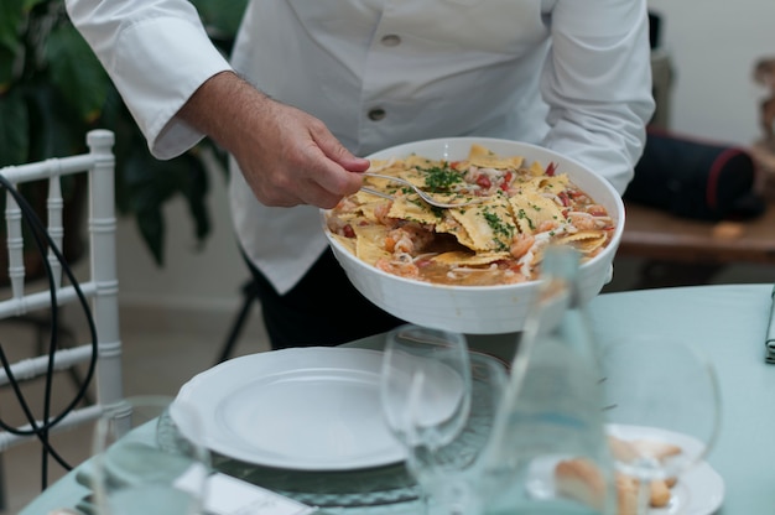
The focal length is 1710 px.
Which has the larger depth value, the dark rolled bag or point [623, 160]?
The dark rolled bag

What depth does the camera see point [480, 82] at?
2.24 m

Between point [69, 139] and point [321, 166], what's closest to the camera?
Point [321, 166]

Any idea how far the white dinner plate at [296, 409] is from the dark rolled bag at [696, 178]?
1.84 m

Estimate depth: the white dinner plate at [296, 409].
1.69 m

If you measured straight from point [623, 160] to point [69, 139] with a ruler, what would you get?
1.47 m

